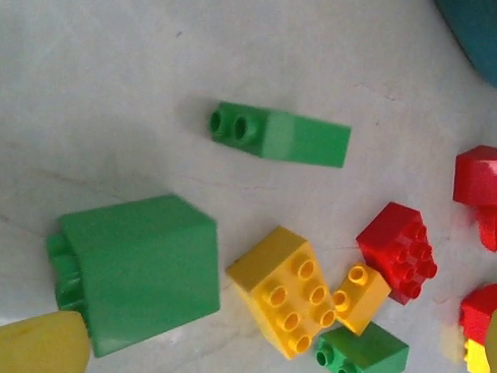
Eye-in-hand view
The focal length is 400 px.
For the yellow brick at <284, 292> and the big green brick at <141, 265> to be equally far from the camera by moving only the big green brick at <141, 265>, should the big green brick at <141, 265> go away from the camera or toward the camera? away from the camera
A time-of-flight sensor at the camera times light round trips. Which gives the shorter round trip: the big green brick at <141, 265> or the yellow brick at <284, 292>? the big green brick
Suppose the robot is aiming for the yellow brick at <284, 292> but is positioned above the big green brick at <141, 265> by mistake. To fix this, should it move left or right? right
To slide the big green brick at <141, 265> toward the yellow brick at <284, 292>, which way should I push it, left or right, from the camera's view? right
